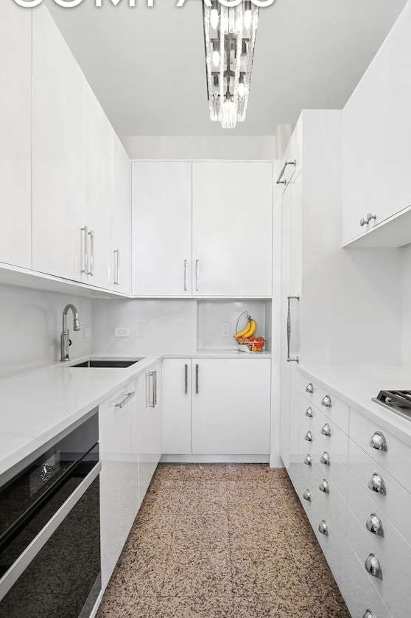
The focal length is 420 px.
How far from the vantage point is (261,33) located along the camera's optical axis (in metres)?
2.25

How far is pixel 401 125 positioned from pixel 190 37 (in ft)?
4.56

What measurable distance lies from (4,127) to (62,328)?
1.60 meters

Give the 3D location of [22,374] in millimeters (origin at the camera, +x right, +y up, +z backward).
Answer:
(-865, -307, -2001)

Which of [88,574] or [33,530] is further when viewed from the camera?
[88,574]

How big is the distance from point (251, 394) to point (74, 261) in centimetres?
179

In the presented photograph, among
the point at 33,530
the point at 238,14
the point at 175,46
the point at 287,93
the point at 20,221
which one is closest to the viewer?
the point at 33,530

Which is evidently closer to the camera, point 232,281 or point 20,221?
point 20,221

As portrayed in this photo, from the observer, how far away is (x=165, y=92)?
9.44 ft

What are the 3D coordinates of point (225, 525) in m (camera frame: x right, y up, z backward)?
(0.11, -1.15, -2.27)

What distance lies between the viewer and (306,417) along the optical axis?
217 cm

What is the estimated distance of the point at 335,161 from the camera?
93.0 inches

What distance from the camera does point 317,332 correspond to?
93.9 inches

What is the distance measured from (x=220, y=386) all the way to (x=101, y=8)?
245 cm

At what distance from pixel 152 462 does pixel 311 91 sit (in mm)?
2718

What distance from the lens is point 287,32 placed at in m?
2.23

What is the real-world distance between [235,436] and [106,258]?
5.37ft

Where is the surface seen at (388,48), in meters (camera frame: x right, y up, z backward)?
(0.74, 1.06, -1.64)

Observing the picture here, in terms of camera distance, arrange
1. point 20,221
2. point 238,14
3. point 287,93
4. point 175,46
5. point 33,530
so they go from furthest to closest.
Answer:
point 287,93
point 175,46
point 238,14
point 20,221
point 33,530

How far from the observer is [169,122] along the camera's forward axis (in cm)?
334

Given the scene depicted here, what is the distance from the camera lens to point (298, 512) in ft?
7.93

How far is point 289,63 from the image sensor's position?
2.53 metres

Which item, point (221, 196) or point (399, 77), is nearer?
point (399, 77)
